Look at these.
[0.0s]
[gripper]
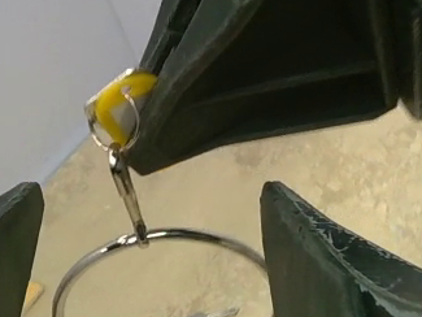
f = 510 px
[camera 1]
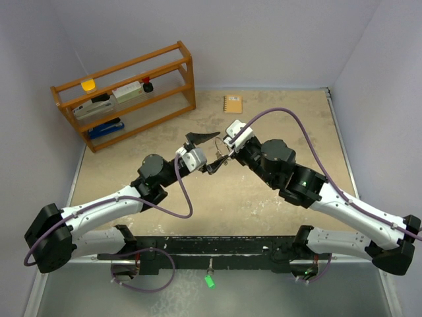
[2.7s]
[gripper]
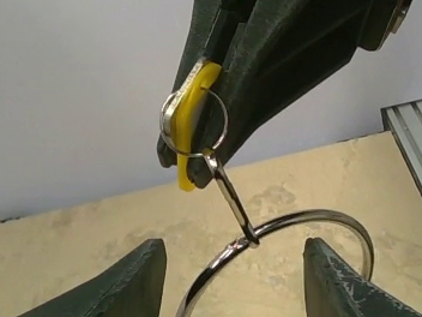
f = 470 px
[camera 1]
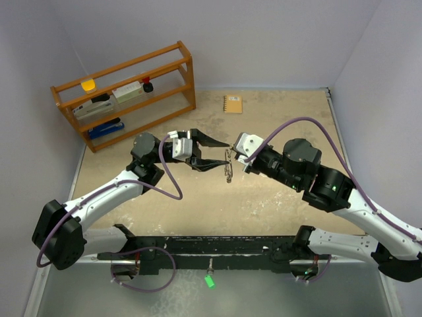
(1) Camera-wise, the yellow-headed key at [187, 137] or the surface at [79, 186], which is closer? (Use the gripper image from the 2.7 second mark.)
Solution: The nearer one is the yellow-headed key at [187, 137].
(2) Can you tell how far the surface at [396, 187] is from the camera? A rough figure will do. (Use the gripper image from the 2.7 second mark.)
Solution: Roughly 61 cm from the viewpoint.
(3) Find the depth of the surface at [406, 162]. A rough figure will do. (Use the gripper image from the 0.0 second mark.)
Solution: Roughly 58 cm from the viewpoint.
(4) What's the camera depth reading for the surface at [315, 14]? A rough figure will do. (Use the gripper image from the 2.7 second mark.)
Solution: Its depth is about 14 cm.
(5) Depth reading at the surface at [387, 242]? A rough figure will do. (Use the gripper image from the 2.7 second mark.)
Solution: Close to 54 cm.
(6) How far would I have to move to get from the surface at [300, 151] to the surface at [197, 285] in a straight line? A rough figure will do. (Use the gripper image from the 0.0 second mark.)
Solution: 22 cm or so.
